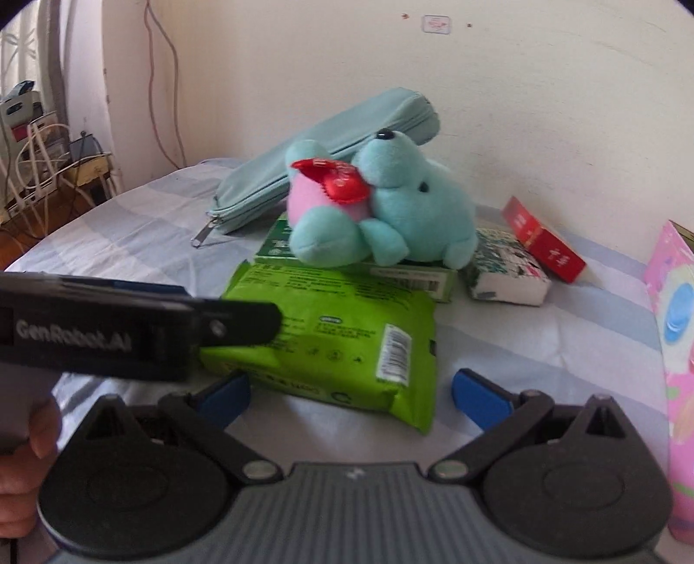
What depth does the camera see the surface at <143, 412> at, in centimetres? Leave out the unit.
7.2
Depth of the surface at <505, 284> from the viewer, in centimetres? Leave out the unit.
19.0
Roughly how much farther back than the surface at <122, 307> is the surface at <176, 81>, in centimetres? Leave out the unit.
39.2
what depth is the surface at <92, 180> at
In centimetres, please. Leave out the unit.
45.4
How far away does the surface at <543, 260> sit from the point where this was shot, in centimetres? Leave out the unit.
21.8
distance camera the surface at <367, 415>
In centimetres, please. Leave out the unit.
13.5
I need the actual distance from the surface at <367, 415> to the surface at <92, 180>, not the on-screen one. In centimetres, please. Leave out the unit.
68.3
